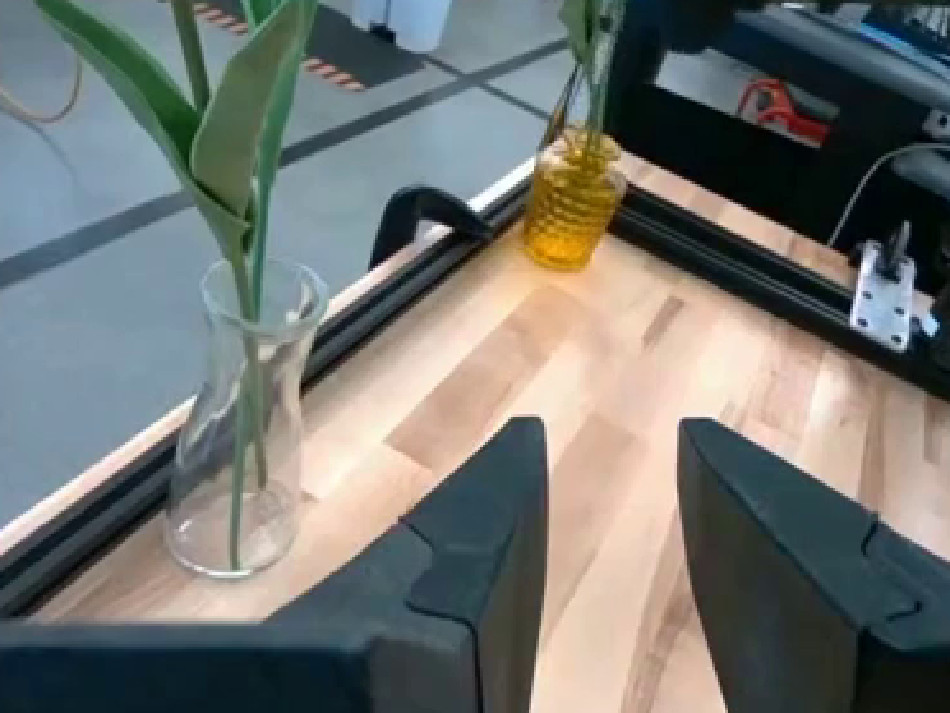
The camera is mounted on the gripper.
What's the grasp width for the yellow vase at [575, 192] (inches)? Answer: approx. 2.6 in
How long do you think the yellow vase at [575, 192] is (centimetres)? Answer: approx. 9.6 cm
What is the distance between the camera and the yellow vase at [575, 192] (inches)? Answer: approx. 24.7 in
